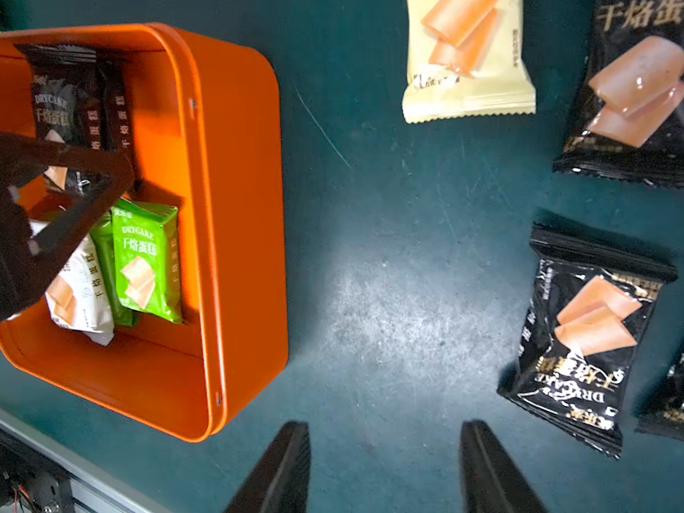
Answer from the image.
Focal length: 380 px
Query: In this photo, is the white packet at (79, 309) on the right or the left side of the gripper?
Result: Left.
Query: If the gripper were moved 30 centimetres forward, would its fingertips pass beyond the white packet at (79, 309)? Reply YES or NO.
Result: YES.
